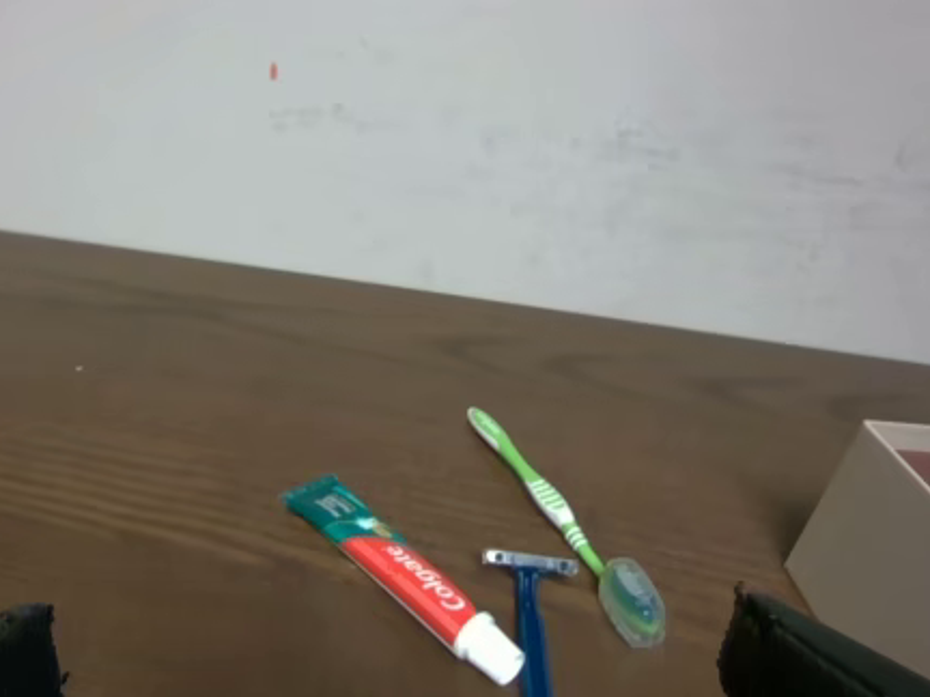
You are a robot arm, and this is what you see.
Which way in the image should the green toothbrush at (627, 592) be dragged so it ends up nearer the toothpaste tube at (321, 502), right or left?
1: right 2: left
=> 2
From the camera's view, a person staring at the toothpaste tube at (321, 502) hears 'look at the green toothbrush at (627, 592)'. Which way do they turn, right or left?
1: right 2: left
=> 1
